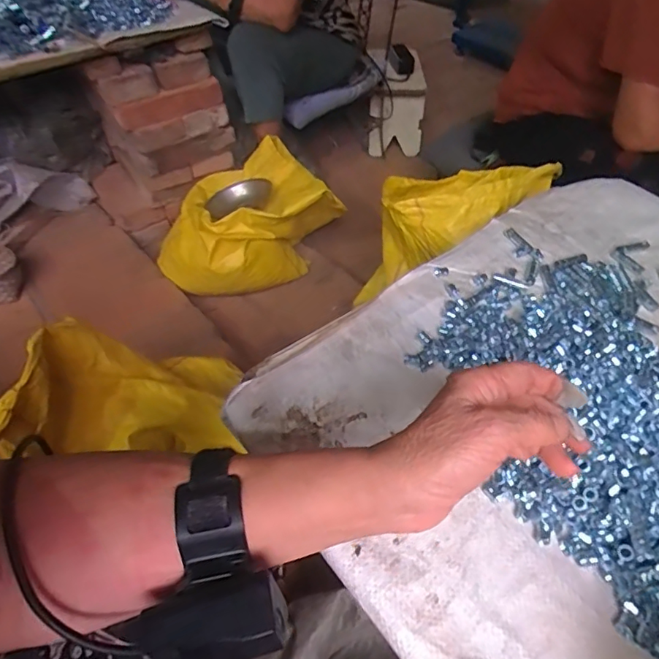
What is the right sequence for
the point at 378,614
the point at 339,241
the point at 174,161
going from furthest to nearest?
the point at 339,241 > the point at 174,161 > the point at 378,614

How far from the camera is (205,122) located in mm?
1224

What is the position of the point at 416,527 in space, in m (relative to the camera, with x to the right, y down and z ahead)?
(0.049, 0.113, 0.285)

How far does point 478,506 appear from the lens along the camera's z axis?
39.1 cm

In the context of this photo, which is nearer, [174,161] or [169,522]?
[169,522]

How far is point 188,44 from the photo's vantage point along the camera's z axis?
1.12 metres

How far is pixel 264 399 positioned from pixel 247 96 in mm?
973

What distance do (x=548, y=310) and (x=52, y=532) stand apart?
473 millimetres

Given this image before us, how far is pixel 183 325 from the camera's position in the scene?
1135mm

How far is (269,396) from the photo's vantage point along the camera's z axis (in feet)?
1.46

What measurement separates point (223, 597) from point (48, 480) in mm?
120

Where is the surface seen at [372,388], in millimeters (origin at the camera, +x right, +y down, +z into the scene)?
(40, 54, 460)

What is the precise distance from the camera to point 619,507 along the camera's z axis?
14.49 inches

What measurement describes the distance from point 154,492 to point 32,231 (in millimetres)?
1319

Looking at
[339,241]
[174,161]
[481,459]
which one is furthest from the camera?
[339,241]

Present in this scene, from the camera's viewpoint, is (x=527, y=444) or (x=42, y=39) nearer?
(x=527, y=444)

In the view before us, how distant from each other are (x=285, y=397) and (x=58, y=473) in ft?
0.66

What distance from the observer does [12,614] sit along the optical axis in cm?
25.8

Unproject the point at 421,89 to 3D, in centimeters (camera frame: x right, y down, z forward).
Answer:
(30.9, -80.8, 168.1)

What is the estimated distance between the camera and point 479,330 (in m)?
0.50

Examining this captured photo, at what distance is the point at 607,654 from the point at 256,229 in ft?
3.34

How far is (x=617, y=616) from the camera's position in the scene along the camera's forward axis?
1.109 feet

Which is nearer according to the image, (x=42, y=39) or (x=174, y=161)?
(x=42, y=39)
